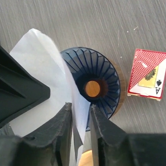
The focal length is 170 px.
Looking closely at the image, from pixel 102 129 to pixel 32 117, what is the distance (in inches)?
4.24

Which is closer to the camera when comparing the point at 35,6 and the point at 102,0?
the point at 102,0

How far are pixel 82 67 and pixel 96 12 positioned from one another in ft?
0.693

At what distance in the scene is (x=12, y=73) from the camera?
147mm

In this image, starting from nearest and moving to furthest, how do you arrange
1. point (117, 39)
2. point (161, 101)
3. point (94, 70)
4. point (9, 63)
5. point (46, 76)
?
point (9, 63)
point (46, 76)
point (94, 70)
point (161, 101)
point (117, 39)

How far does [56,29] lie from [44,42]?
0.852ft

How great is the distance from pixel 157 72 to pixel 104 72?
0.164 m

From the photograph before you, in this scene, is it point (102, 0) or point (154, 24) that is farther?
point (102, 0)

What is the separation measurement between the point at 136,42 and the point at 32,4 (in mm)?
277

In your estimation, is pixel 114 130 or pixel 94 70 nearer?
pixel 114 130

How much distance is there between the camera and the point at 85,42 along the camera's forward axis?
15.32 inches

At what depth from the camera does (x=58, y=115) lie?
0.366 ft

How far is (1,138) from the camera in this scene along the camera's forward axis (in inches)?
1.42

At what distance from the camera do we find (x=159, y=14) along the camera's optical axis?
34.6cm

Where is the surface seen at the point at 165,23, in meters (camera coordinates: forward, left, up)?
(0.342, -0.168, 0.119)

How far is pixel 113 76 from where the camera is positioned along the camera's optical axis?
0.617 feet

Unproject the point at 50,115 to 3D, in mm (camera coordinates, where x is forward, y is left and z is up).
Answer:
(174, 34, -33)

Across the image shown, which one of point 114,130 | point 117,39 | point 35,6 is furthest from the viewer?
point 35,6

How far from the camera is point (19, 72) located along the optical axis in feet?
0.494

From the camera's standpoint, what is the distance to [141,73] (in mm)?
333

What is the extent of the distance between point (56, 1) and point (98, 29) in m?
0.128

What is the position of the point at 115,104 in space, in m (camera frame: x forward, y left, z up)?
(0.185, -0.036, -0.024)

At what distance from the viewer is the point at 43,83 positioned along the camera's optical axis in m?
0.170
